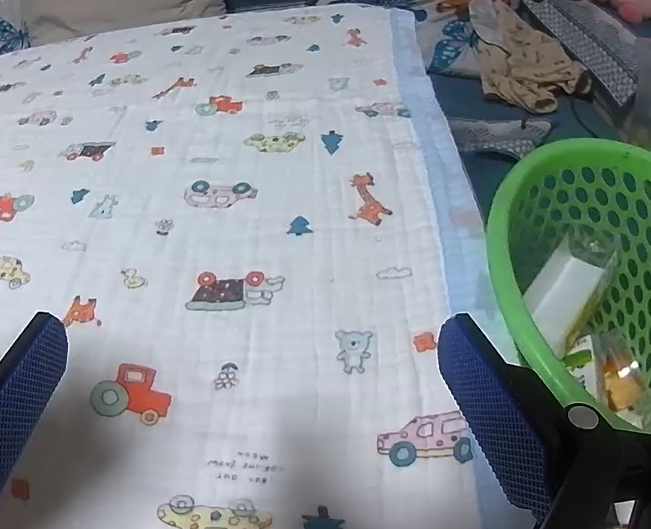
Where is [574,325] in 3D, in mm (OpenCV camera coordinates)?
(200, 55, 333)

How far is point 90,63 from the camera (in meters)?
0.51

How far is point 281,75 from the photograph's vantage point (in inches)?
17.70

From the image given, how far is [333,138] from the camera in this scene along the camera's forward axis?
37.0cm

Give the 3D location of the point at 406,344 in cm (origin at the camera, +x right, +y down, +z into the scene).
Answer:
(4.4, 4.4, 24.7)

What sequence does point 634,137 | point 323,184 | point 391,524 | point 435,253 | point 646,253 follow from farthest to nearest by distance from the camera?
point 634,137 > point 646,253 > point 323,184 > point 435,253 > point 391,524

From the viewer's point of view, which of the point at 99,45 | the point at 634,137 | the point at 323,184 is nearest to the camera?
the point at 323,184

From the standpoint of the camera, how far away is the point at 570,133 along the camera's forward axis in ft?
2.84

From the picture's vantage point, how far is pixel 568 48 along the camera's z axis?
96.1cm

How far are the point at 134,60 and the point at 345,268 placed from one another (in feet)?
1.36

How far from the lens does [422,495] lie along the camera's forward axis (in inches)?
7.61

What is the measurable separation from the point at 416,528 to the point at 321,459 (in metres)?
0.06

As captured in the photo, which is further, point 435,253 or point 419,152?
point 419,152

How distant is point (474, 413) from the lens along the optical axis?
0.10 metres

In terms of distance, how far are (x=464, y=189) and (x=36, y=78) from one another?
0.55 m

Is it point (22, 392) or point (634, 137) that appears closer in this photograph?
point (22, 392)

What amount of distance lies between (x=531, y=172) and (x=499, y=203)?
5.1cm

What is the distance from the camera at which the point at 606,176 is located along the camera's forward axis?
35.1 cm

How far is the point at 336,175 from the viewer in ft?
1.11

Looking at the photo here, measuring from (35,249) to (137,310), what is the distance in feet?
0.36

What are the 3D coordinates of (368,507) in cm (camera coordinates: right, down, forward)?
(2.3, 11.1, 19.1)

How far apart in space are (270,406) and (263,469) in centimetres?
3.4

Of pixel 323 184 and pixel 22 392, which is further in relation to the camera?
pixel 323 184
